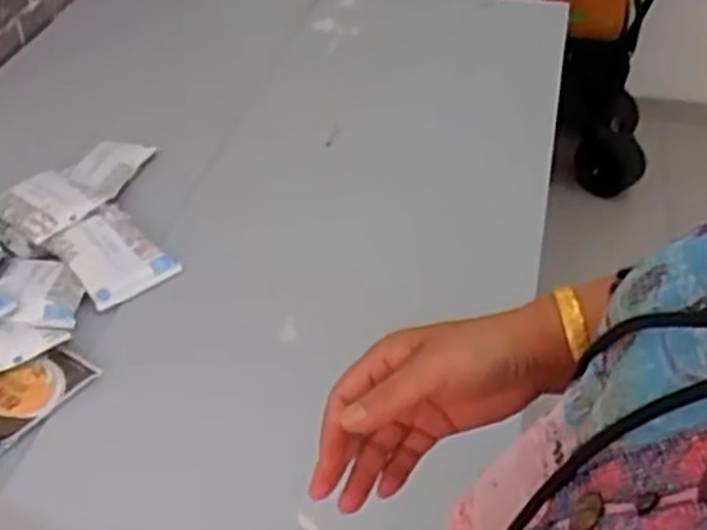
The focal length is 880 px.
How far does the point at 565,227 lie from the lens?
2.198 metres

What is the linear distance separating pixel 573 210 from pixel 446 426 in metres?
1.766

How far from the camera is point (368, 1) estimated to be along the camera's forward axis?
139.0 centimetres

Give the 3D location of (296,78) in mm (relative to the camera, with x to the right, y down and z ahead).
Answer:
(-86, -277, 1294)

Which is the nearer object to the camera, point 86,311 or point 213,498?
point 213,498

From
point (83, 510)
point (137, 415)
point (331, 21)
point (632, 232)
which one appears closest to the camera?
point (83, 510)

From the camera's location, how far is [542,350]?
1.606 feet

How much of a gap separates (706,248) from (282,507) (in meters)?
0.463

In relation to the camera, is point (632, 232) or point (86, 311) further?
point (632, 232)

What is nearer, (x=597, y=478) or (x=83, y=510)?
(x=597, y=478)

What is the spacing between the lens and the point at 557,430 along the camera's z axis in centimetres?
35.5

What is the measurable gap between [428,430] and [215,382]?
0.316m

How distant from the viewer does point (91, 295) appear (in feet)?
2.875

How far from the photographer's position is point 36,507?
68.2cm

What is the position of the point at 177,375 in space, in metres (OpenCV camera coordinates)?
(-0.165, 0.103, 0.809)

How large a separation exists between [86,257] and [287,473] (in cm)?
34.2

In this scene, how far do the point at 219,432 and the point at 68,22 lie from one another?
2.918 ft

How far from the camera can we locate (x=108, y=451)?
728mm

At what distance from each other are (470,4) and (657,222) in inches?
43.82

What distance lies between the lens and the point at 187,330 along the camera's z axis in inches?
33.51

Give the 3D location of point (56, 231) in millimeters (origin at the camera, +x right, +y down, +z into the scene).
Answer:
(-318, -36, 915)

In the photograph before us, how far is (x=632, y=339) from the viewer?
31.9 cm

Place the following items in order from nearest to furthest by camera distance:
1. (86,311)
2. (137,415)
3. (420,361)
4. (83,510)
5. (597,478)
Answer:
(597,478), (420,361), (83,510), (137,415), (86,311)
